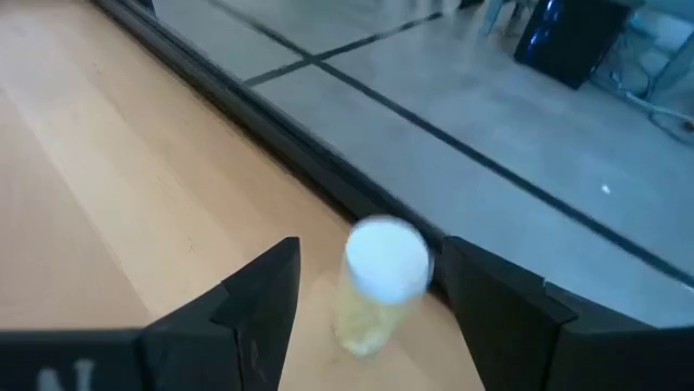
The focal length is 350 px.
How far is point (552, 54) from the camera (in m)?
2.269
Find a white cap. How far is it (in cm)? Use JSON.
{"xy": [386, 253], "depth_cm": 11.0}
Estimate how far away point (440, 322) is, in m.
0.161
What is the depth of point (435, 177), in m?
1.437
